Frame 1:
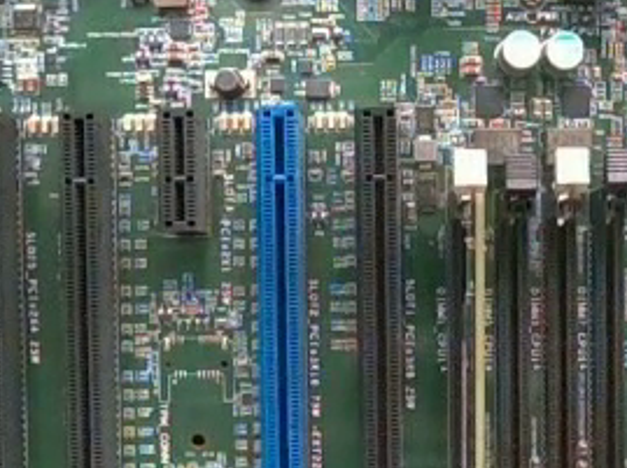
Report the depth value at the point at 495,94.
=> 198 mm
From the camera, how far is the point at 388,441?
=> 192 mm
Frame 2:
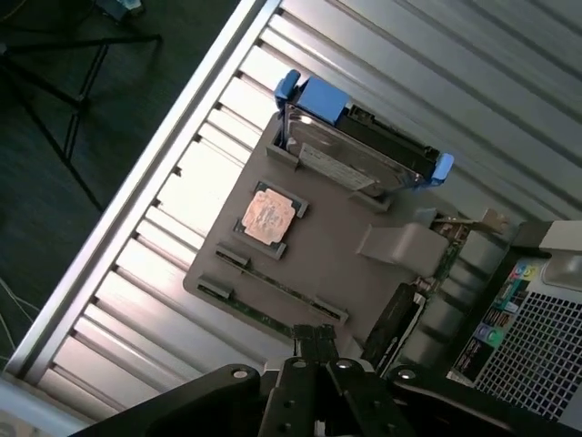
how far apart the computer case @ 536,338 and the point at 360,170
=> 196 mm
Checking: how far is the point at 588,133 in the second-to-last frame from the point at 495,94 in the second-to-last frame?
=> 22 mm
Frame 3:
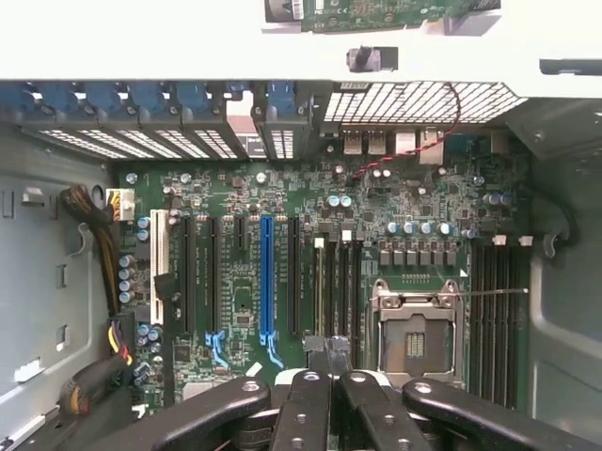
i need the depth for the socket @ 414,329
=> 288 mm
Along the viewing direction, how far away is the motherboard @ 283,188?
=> 288 mm
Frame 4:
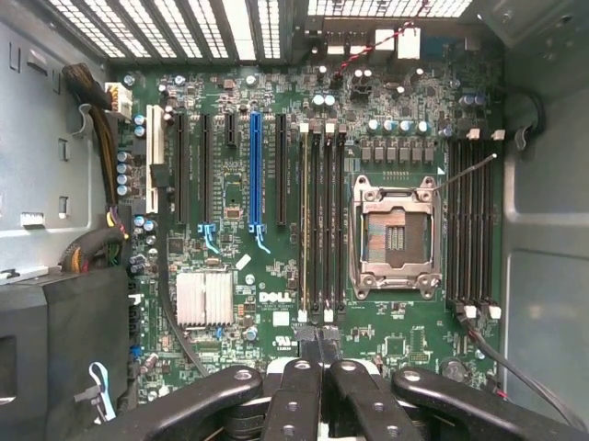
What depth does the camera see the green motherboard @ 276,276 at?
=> 302 mm
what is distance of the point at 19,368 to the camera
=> 176 mm
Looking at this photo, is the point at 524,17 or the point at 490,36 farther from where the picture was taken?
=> the point at 490,36
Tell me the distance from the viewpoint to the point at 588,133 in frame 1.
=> 194 mm
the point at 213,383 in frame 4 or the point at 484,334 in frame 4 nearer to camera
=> the point at 213,383 in frame 4
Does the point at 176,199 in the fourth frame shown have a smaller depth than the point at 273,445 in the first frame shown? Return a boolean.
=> false
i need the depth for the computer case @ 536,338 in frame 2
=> 283 mm
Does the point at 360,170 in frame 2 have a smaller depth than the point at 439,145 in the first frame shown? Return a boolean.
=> false
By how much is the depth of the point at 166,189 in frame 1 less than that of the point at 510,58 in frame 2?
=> 183 mm
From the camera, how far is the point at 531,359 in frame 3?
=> 289 mm
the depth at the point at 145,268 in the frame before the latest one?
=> 287 mm
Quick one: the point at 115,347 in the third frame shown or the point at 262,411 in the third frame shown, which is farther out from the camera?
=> the point at 115,347 in the third frame shown
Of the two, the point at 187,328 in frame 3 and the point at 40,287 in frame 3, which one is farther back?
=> the point at 187,328 in frame 3
